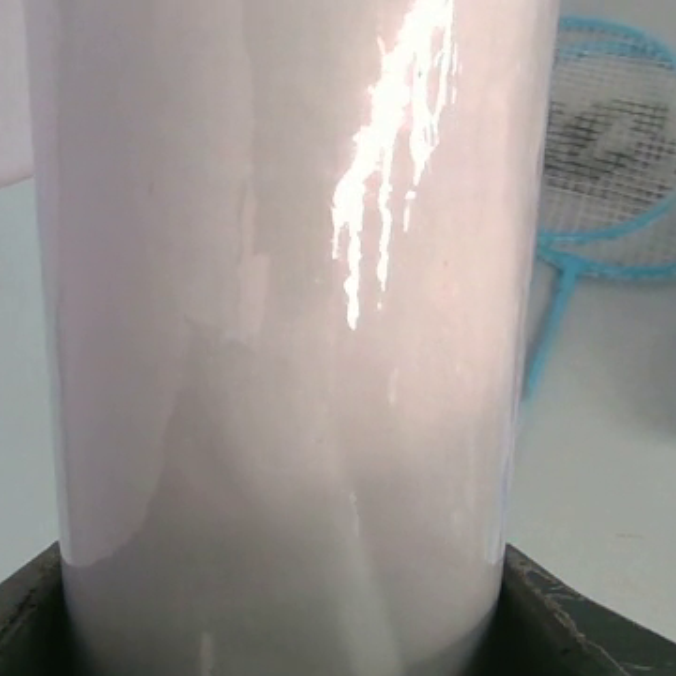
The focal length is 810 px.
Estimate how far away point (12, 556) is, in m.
0.437
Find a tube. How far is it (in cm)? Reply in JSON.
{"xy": [291, 141], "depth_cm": 7.7}
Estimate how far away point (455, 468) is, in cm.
9.3
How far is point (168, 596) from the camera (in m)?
0.092
